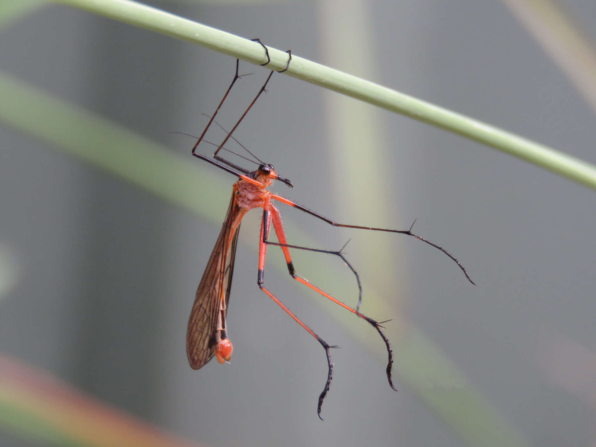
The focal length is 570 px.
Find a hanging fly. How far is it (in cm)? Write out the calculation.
Pixel: (225, 251)
Edges: (255, 39), (317, 412)
Span in pixels = sqrt((317 - 255)^2 + (412 - 39)^2) = 378 px
Real span ≈ 4.3 cm
Depth = focal length * real span / span in pixels = 570 * 4.3 / 378 = 6.5 cm
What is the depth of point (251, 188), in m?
0.062
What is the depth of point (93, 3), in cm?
3.9
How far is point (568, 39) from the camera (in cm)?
7.5
